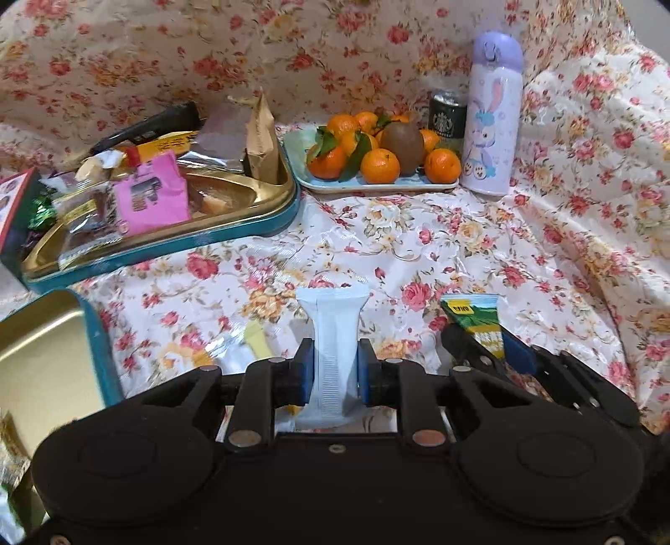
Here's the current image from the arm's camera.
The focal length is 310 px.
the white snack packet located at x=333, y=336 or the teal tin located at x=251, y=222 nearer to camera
the white snack packet
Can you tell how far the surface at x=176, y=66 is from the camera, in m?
0.252 metres
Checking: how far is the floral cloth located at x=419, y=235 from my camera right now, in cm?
28.5 centimetres
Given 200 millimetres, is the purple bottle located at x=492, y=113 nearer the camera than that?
no
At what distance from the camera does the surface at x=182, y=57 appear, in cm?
24.3 centimetres
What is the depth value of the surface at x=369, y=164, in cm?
29.6 centimetres
